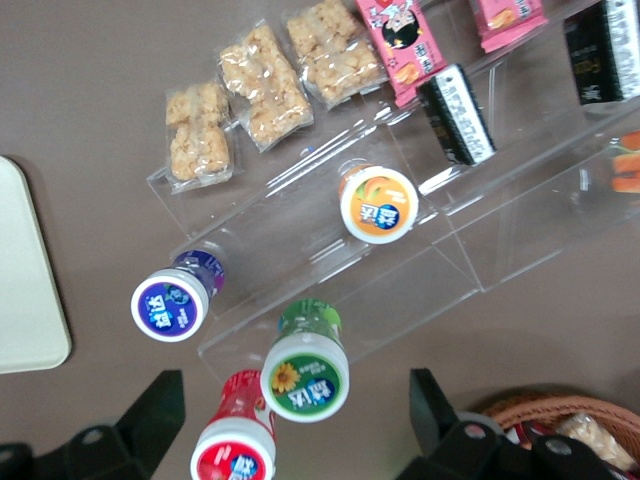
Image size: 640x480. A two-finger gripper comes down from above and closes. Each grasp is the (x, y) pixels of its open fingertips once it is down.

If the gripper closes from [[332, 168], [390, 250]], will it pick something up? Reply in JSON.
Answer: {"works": true}

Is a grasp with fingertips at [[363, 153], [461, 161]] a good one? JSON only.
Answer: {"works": false, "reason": "slips"}

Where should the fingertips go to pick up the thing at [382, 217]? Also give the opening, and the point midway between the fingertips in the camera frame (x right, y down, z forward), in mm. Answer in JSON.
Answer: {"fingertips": [[339, 235], [411, 166]], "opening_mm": 77, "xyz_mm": [40, -31, 304]}

